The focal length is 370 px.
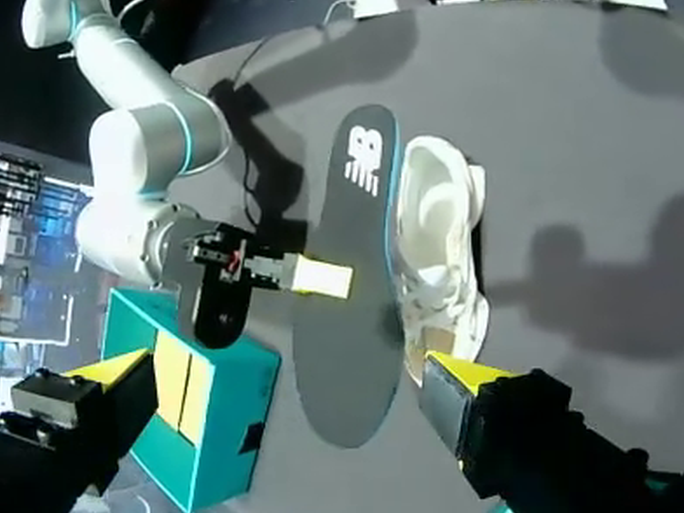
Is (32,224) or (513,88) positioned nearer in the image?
(513,88)

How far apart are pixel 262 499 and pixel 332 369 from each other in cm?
49.2

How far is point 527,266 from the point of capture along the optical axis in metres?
0.41

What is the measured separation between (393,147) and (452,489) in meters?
0.43

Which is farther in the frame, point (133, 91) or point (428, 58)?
point (428, 58)

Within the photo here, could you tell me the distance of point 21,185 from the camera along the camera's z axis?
2.84 metres

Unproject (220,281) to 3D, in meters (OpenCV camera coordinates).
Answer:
(-0.103, 0.023, 0.305)

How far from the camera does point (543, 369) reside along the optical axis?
1.249ft

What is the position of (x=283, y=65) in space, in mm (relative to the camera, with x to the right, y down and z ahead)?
(-111, -379, 659)

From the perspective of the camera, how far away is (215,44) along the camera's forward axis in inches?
83.33

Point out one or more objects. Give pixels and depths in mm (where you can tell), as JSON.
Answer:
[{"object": "shoe", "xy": [440, 245]}, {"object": "insole", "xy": [346, 334], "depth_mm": 259}]

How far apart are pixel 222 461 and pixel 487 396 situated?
56.3 cm

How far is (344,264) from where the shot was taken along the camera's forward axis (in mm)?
270

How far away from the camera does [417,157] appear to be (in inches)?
15.32

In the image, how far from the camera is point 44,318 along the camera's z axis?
3289 mm

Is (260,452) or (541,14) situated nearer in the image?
(541,14)

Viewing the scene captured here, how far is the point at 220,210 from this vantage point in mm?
701

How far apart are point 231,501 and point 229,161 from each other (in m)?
0.70
